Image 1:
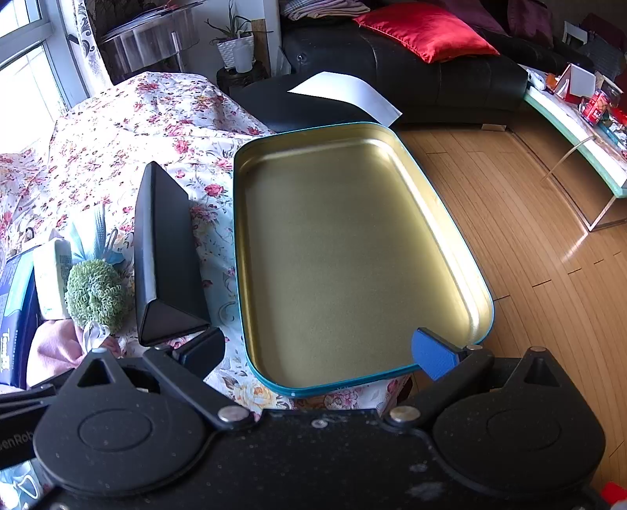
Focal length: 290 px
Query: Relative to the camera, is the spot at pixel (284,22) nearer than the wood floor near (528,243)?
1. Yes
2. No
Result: 2
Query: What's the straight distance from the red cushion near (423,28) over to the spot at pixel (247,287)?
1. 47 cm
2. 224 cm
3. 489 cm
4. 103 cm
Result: 4
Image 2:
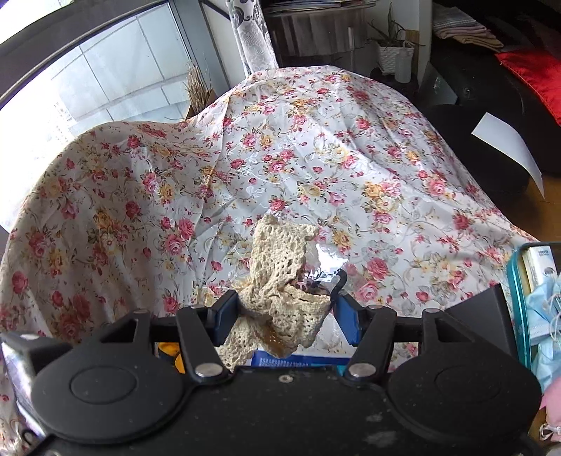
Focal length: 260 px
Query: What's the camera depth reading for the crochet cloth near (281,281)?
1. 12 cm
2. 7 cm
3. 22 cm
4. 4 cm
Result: 1
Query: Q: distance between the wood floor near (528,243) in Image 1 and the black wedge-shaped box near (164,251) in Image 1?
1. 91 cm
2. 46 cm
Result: 1
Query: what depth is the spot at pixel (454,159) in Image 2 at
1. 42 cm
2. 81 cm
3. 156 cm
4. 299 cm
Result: 1
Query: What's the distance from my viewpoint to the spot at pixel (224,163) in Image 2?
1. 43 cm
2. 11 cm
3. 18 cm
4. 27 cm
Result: 1
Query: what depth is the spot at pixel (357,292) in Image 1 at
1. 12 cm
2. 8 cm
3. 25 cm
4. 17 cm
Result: 3
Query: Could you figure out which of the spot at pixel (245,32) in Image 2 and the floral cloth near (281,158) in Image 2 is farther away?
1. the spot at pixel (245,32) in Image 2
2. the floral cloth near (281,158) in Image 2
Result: 1
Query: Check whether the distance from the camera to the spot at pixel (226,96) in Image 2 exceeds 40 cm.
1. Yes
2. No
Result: 1
